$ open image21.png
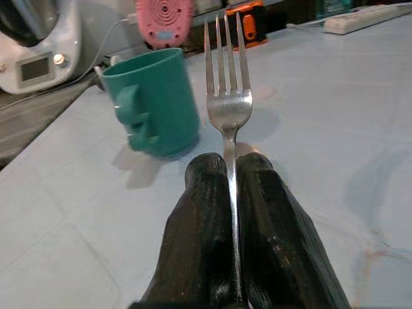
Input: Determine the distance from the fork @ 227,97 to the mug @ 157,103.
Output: 102 millimetres
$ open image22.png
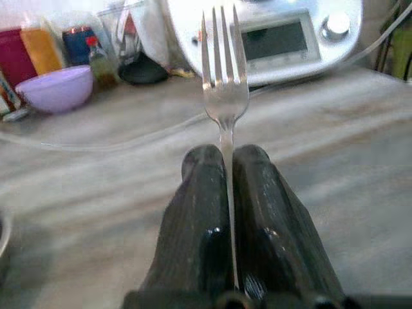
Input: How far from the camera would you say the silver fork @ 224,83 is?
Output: 122 millimetres
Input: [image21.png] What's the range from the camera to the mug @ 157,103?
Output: 218 millimetres
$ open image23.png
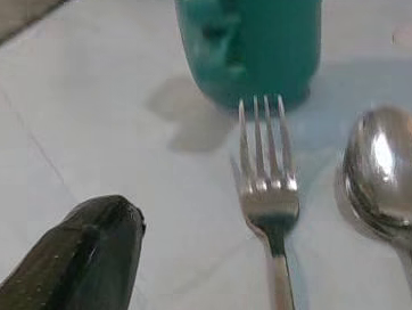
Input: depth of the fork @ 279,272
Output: 153 millimetres
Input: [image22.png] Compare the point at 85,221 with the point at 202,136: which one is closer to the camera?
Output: The point at 85,221
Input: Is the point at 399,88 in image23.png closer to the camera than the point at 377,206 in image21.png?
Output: No
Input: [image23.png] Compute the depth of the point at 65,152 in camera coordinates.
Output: 255 millimetres
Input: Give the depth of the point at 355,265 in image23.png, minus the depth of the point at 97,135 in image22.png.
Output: -247 millimetres
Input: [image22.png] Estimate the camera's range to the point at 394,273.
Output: 134 millimetres
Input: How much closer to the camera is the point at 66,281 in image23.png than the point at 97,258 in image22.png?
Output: 114 millimetres
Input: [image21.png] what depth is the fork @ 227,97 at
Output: 130 millimetres
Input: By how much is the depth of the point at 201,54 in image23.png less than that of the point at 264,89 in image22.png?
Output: 208 millimetres
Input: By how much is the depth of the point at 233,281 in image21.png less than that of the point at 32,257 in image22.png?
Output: 126 millimetres
